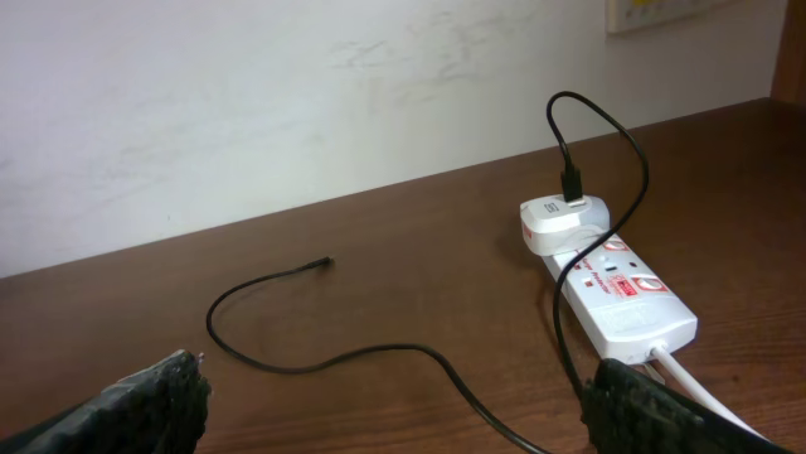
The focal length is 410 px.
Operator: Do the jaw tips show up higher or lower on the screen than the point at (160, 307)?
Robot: lower
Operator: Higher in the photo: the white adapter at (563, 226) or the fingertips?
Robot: the white adapter at (563, 226)
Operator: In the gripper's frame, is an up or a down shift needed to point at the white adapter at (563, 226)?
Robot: down
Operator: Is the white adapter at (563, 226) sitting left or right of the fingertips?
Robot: right
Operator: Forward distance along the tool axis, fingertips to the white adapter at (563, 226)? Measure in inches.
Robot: 9.4 in
